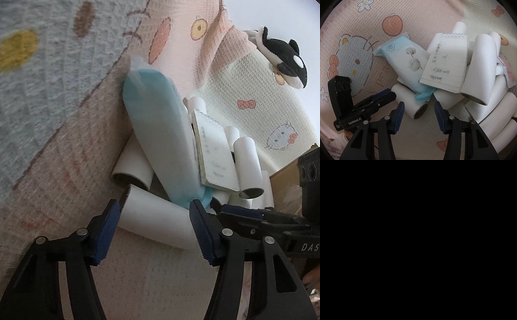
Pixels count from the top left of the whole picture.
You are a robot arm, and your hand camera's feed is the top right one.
1. The point at column 365, row 95 is less than 0.1 meters from camera, true? (yes/no)
No.
2. The point at column 359, row 110 is less than 0.27 meters from camera, true? (yes/no)
Yes.
3. The point at column 372, row 78 is less than 0.12 meters from camera, true? (yes/no)
No.
4. The point at column 405, row 126 is less than 0.1 meters from camera, true? (yes/no)
No.
5. The point at column 421, row 98 is less than 0.13 meters from camera, true? (yes/no)
No.
6. The point at column 420, row 23 is less than 0.4 meters from camera, true? (yes/no)
Yes.
